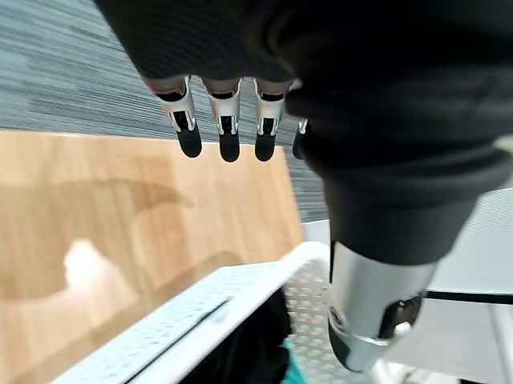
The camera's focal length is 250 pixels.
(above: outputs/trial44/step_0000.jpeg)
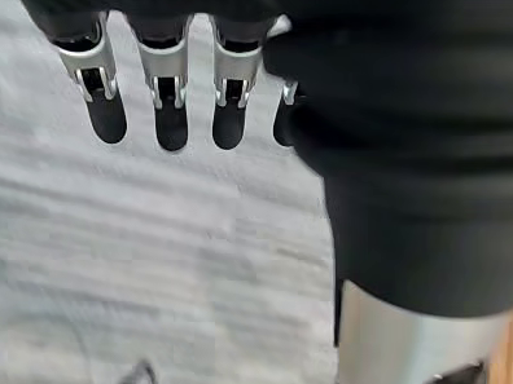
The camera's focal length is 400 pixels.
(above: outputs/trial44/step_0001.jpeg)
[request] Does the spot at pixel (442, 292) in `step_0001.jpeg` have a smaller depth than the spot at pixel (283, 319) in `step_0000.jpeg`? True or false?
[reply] true
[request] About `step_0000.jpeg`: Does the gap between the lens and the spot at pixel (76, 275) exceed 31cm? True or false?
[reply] false
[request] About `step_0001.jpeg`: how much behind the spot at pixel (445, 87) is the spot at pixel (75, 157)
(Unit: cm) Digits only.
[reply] 50.7
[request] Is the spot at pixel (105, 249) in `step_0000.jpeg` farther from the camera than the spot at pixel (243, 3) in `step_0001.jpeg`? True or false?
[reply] true
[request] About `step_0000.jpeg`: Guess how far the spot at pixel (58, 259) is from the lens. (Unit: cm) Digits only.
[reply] 20.9
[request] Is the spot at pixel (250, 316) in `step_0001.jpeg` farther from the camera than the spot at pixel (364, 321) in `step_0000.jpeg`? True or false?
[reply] true
